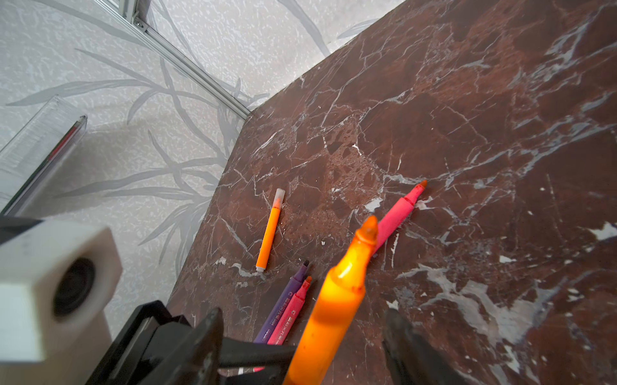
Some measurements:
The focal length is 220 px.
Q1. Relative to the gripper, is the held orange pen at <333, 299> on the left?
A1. No

